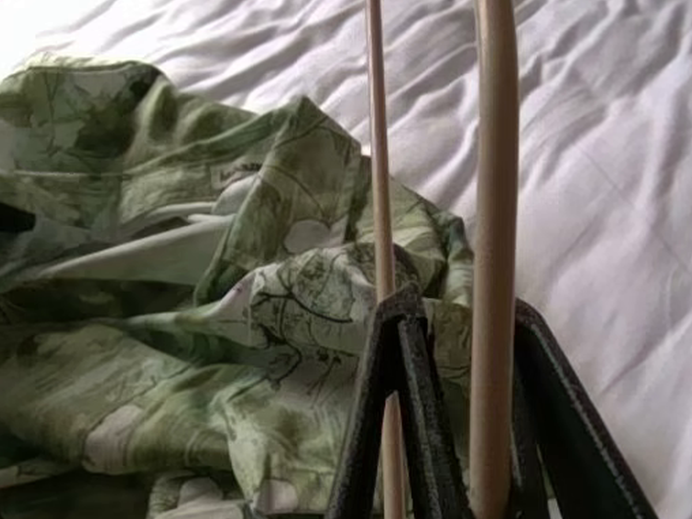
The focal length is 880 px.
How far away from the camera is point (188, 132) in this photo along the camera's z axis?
61.3cm

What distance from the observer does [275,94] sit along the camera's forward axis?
638mm

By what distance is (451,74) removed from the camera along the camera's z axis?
587 mm

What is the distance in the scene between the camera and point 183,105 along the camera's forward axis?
0.642 meters

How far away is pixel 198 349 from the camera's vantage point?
47.2 cm

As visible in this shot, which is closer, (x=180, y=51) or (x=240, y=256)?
(x=240, y=256)

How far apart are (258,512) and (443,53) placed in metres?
0.366

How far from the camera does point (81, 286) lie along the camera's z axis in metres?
0.501

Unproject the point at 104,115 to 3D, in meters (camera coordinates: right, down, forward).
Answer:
(-0.168, -0.099, 0.631)

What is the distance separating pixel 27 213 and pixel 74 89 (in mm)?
147

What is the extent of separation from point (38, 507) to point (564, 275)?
0.291m

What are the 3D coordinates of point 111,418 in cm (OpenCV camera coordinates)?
(-11.3, 7.7, 42.0)

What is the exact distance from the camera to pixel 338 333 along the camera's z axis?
38.9cm

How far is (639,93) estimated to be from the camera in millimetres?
505

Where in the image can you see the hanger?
[492, 130]

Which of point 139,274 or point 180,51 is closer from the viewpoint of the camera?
point 139,274

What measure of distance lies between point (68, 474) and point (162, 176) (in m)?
0.219
